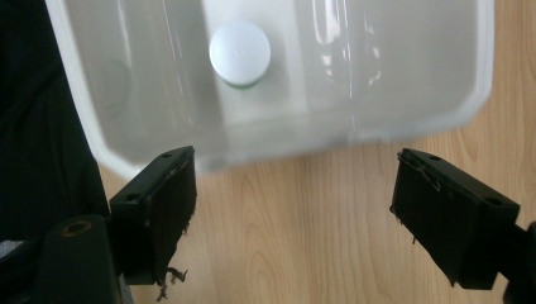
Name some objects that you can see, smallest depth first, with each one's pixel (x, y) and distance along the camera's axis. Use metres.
- white round cap: [239, 51]; 0.175 m
- black cloth: [49, 175]; 0.264 m

